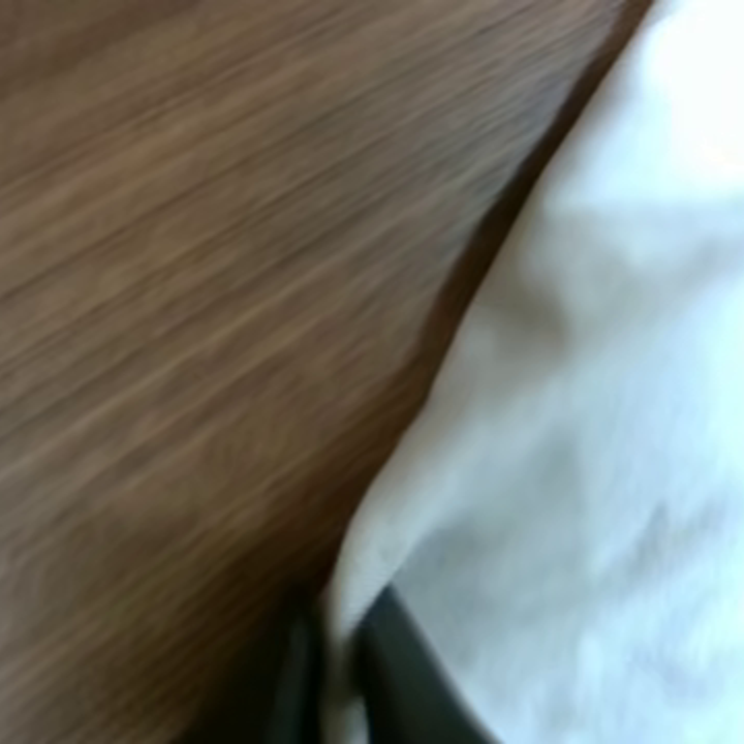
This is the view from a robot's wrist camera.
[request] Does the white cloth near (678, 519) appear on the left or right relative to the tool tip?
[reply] right
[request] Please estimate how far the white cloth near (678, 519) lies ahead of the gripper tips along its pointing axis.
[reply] about 2cm
